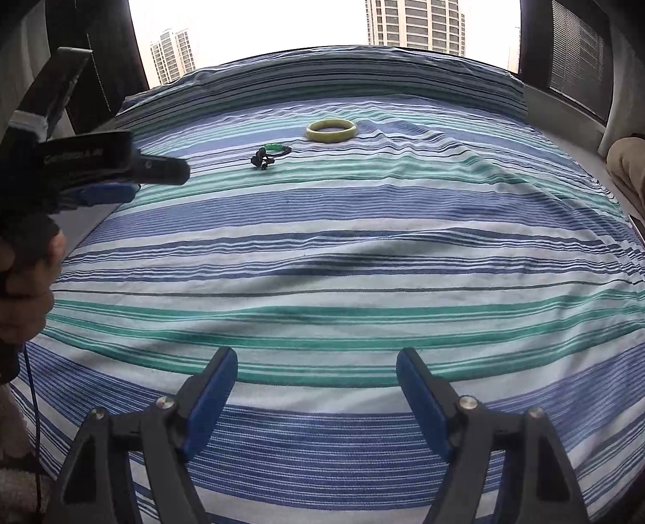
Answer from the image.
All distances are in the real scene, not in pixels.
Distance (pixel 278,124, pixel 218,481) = 18.2in
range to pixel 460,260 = 6.5in
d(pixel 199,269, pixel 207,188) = 5.0in
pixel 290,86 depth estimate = 19.8in
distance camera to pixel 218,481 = 3.3in
